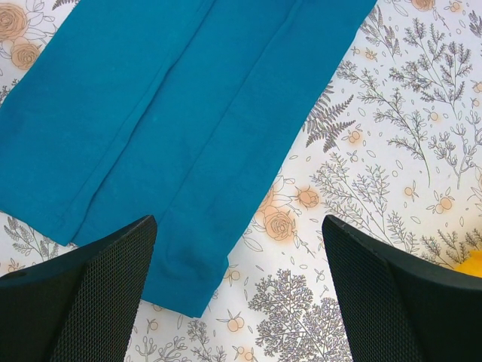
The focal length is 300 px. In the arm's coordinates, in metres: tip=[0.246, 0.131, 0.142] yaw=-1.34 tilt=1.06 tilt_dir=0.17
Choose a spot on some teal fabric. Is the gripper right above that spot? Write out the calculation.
Teal fabric: pixel (169, 116)
Where the gripper would land: (225, 229)
Gap right in the image ≈ -0.055 m
Gap up in the image ≈ 0.107 m
Image right, in the arm's axes = (cos(yaw), sin(yaw)) = (cos(-1.34), sin(-1.34)) = (0.229, -0.973)
Image up, in the arm's axes = (-sin(yaw), cos(yaw)) = (0.973, 0.229)
Move = gap right × image right + gap up × image up = -0.055 × (0.229, -0.973) + 0.107 × (0.973, 0.229) = (0.092, 0.078) m
Goal = tip + move = (0.246, 0.131) + (0.092, 0.078) = (0.338, 0.209) m
Distance to move = √(0.092² + 0.078²) = 0.121 m
Lined up (within 0.02 m)? 0.121 ≥ 0.02, so no
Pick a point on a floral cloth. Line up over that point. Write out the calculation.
Floral cloth: pixel (384, 157)
Where the gripper would land: (225, 229)
Gap right in the image ≈ 0.163 m
Gap up in the image ≈ 0.074 m
Image right, in the arm's axes = (cos(yaw), sin(yaw)) = (cos(-1.34), sin(-1.34)) = (0.229, -0.973)
Image up, in the arm's axes = (-sin(yaw), cos(yaw)) = (0.973, 0.229)
Move = gap right × image right + gap up × image up = 0.163 × (0.229, -0.973) + 0.074 × (0.973, 0.229) = (0.109, -0.142) m
Goal = tip + move = (0.246, 0.131) + (0.109, -0.142) = (0.355, -0.011) m
Distance to move = √(0.109² + (-0.142)²) = 0.179 m
Lined up before the move (within 0.02 m)? 0.179 ≥ 0.02, so no
